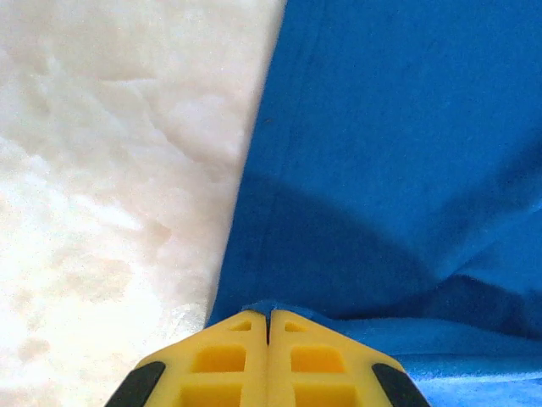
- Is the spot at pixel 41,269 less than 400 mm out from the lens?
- Yes.
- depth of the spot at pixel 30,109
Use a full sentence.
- Measured from the camera, the spot at pixel 30,109 is 138 mm away.
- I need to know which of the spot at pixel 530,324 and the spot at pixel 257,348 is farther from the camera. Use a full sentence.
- When the spot at pixel 530,324 and the spot at pixel 257,348 are compared by camera distance, the farther is the spot at pixel 530,324.
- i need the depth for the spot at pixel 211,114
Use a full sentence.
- The range from the camera to the spot at pixel 211,114 is 152 mm.
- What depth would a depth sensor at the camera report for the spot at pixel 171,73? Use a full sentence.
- The z-distance from the camera to the spot at pixel 171,73 is 146 mm.
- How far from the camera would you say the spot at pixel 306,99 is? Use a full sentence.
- The picture puts the spot at pixel 306,99 at a depth of 158 mm.
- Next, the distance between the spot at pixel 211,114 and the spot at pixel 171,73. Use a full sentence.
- The distance from the spot at pixel 211,114 to the spot at pixel 171,73 is 24 mm.
